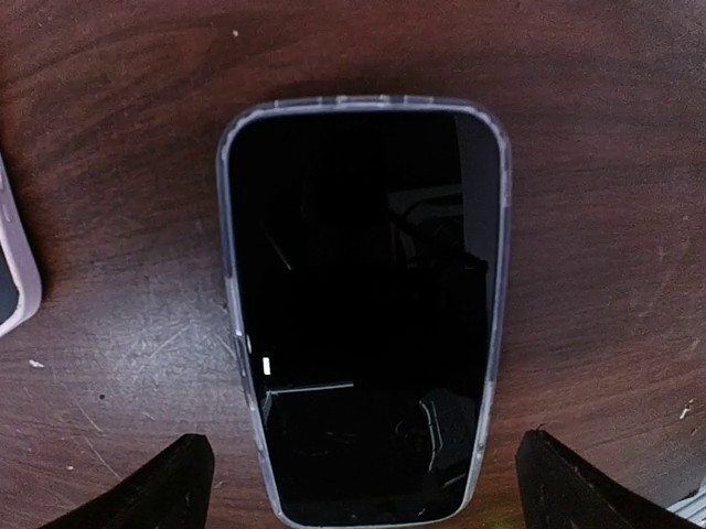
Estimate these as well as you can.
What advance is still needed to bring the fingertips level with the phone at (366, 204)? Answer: 3 cm forward.
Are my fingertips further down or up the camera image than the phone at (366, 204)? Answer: Down.
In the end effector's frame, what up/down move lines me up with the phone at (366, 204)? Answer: 6 cm up.
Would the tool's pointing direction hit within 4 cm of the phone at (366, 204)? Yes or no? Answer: no
